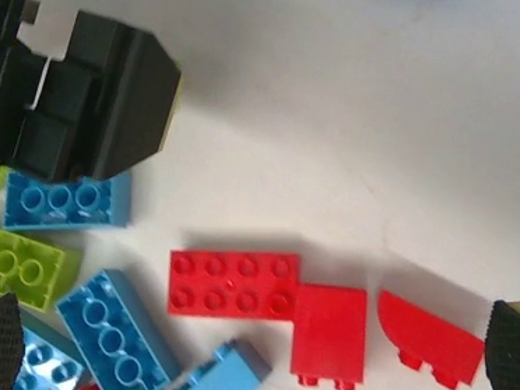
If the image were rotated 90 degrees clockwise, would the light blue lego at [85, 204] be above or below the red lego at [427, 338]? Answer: above
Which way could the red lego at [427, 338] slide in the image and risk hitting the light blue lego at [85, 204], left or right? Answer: left
